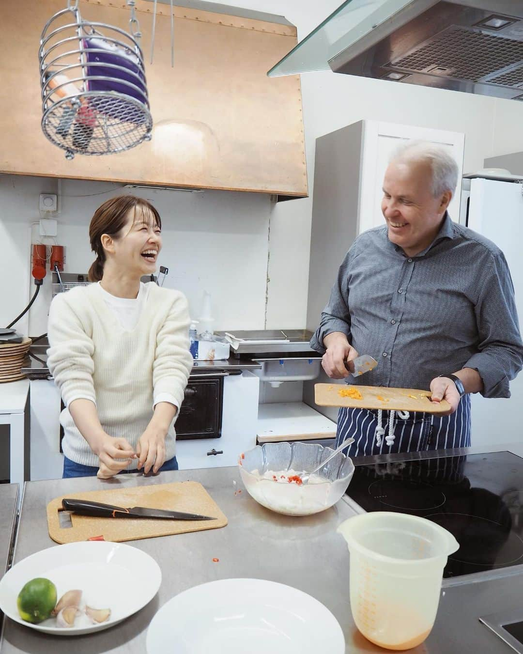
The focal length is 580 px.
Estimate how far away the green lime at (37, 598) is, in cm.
74.6
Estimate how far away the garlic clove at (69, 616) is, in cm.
75.7
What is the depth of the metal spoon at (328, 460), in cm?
120.6
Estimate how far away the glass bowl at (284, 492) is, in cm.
116.8
